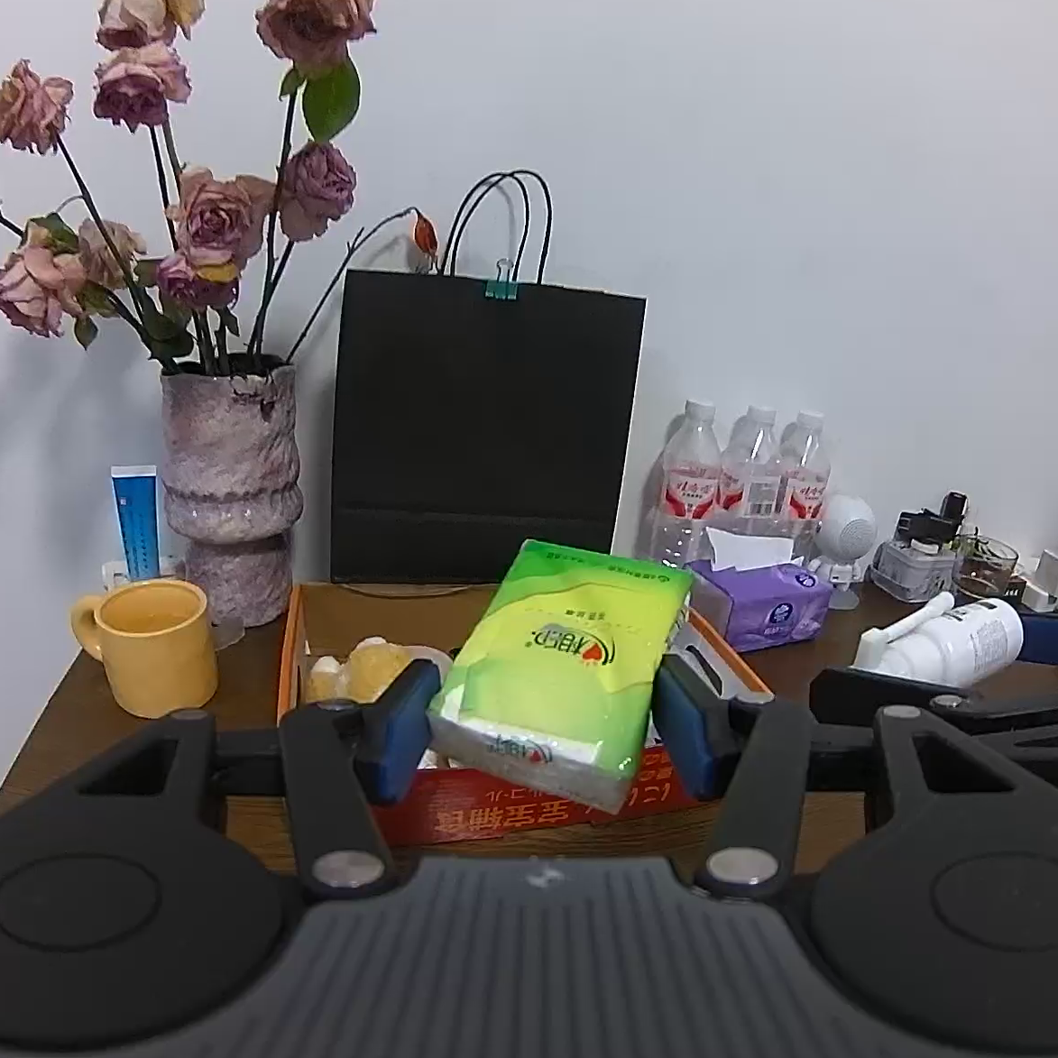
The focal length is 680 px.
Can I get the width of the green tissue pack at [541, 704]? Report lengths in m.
0.043m
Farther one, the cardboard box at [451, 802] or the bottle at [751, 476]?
The bottle
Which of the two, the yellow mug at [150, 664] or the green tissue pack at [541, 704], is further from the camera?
The yellow mug
